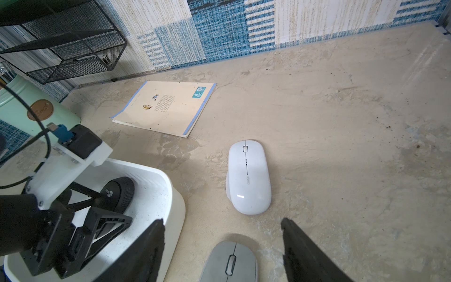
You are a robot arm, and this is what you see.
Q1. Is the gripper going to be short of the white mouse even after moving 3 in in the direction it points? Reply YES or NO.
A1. YES

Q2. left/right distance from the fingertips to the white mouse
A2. right 1.3 in

